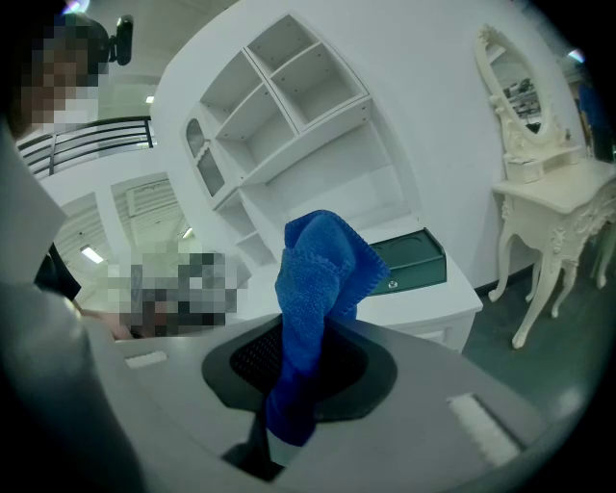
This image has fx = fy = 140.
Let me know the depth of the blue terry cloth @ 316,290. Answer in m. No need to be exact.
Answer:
0.08
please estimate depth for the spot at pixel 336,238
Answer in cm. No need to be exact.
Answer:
11
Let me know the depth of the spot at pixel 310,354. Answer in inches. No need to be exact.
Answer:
3
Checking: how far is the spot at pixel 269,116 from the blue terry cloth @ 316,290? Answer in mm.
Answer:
980
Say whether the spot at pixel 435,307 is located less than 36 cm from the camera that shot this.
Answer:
yes
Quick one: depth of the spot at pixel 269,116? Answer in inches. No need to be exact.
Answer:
26
